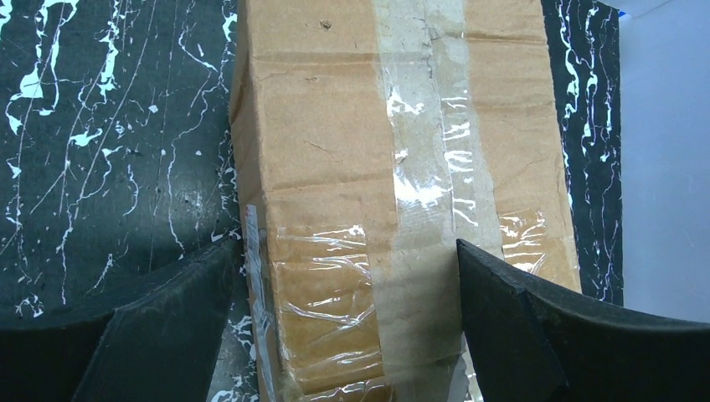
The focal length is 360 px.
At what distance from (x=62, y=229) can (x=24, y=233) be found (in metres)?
0.02

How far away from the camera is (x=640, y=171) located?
52.1cm

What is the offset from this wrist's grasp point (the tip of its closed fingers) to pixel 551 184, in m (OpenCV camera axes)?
(0.089, -0.026, 0.004)

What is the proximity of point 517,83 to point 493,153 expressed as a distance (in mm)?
34

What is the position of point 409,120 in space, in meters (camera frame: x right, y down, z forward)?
(0.022, -0.031, 0.131)

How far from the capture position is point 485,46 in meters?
0.15

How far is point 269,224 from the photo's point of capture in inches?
4.48

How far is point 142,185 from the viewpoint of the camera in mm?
286

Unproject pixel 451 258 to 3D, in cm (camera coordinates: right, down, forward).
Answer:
(3.8, 2.0, 13.3)

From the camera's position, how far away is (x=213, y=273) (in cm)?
12.2

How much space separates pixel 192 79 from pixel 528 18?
0.26 m

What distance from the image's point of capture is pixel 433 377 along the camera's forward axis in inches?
4.98

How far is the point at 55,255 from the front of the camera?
261 mm

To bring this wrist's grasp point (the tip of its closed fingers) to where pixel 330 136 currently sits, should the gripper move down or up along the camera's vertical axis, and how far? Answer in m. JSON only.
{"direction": "up", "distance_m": 0.040}

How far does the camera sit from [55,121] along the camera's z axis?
266 mm

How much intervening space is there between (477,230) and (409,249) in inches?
1.21

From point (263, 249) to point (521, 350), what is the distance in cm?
8.2

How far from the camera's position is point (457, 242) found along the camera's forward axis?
5.41 inches

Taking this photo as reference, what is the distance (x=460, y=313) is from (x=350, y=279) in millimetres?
46

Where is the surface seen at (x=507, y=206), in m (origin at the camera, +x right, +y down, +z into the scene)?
(0.064, 0.001, 0.145)

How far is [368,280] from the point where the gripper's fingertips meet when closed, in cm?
3.1

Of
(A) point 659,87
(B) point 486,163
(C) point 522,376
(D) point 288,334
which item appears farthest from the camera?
(A) point 659,87

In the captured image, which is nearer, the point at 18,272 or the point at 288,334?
the point at 288,334

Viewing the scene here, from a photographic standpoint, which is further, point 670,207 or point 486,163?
point 670,207

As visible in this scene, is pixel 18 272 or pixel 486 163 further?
pixel 18 272

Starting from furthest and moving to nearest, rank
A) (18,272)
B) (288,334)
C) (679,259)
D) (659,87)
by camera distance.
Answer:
1. (659,87)
2. (679,259)
3. (18,272)
4. (288,334)

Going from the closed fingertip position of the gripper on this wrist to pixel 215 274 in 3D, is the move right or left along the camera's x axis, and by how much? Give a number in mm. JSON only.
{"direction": "left", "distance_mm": 43}
